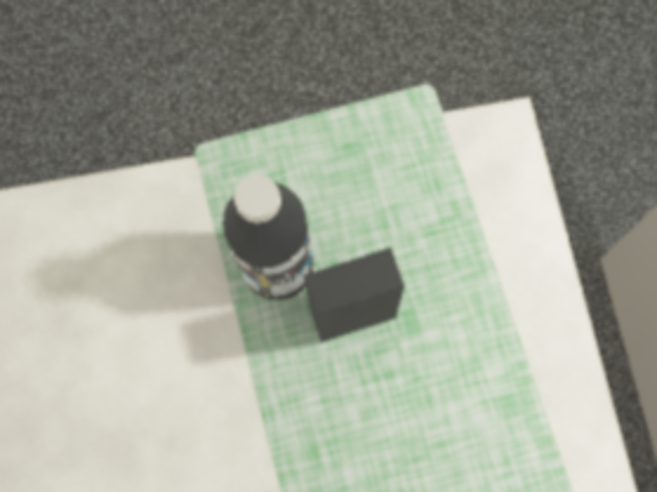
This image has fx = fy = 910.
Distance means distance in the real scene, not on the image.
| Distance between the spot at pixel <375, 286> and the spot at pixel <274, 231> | 3.4 inches |
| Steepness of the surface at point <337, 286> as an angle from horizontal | 0 deg |
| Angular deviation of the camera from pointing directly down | 15 deg |
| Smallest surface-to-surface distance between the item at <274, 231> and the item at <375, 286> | 0.7 inches |
